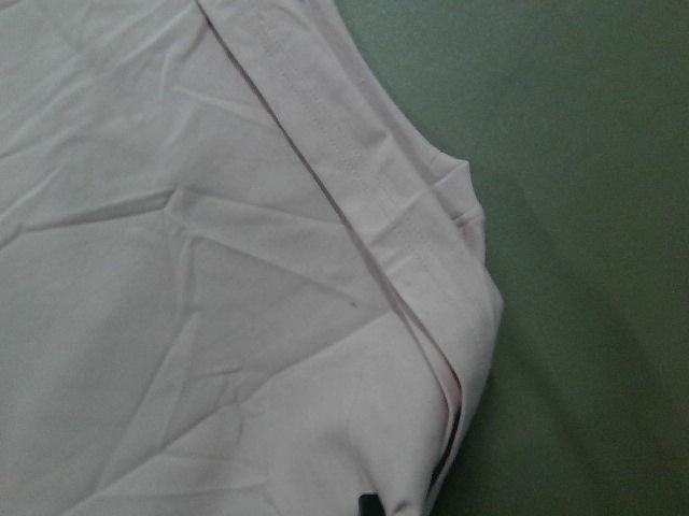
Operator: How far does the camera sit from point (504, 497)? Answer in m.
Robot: roughly 0.197 meters
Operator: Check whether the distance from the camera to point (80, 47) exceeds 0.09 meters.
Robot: yes
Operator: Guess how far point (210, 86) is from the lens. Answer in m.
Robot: roughly 0.219 meters
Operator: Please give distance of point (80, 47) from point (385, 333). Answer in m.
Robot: roughly 0.187 meters
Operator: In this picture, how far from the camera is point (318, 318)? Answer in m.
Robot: roughly 0.208 meters
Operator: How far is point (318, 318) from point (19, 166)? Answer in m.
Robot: roughly 0.152 meters
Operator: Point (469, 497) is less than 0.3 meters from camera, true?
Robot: yes
